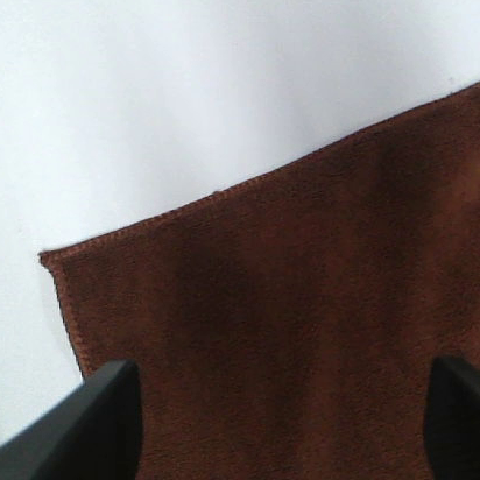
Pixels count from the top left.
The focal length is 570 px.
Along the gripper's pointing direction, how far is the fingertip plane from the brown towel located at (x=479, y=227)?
~11.0 cm
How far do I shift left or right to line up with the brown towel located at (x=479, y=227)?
right 7.8 cm
